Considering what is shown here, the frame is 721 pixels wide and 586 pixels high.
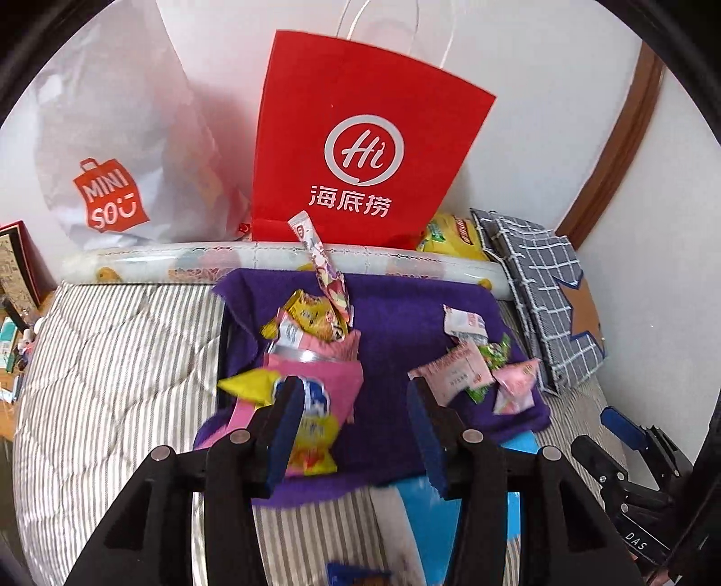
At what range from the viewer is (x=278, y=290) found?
283 mm

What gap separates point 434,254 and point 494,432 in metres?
0.233

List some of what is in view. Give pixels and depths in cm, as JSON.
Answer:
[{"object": "purple cloth", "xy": [397, 325], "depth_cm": 31.7}]

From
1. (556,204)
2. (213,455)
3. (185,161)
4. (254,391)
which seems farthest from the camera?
(556,204)

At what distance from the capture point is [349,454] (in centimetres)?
21.5

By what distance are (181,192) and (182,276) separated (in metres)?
0.092

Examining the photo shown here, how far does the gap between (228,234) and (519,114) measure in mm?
506

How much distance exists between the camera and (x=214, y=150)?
9.91 inches

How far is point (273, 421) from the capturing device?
0.084 meters

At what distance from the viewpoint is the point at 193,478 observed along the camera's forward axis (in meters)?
0.061

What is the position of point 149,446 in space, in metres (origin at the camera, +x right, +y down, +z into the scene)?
(-0.177, 0.114, 0.168)

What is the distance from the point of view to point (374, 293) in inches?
12.68

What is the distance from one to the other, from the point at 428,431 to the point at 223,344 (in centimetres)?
19.2

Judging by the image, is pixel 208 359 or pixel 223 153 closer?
pixel 208 359

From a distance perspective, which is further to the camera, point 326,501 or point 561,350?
point 561,350

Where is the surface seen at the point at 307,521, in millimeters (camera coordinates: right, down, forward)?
(-39, 165, 173)

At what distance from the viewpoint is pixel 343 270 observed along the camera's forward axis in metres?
0.304

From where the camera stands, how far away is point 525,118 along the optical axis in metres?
0.326
